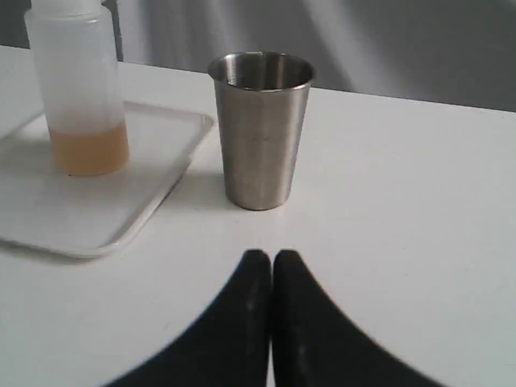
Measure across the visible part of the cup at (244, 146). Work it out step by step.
Actual size ≈ 14.9 cm
Edges: (233, 203), (265, 51)
Size in pixels = √((265 − 233)² + (203 − 51)²) = 155 px
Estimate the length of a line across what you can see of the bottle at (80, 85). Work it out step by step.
Actual size ≈ 6.7 cm
Edges: (41, 91), (118, 80)
Size in pixels = √((118 − 41)² + (91 − 80)²) = 78 px
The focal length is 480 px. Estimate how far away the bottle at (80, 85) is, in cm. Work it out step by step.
Distance = focal length × actual size ÷ size in pixels = 480 × 6.7 ÷ 78 = 41.2 cm
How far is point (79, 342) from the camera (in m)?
0.32
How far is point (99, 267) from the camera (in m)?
0.38
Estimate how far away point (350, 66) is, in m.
1.31
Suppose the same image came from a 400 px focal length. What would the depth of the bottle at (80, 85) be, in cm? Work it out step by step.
Distance = focal length × actual size ÷ size in pixels = 400 × 6.7 ÷ 78 = 34.4 cm
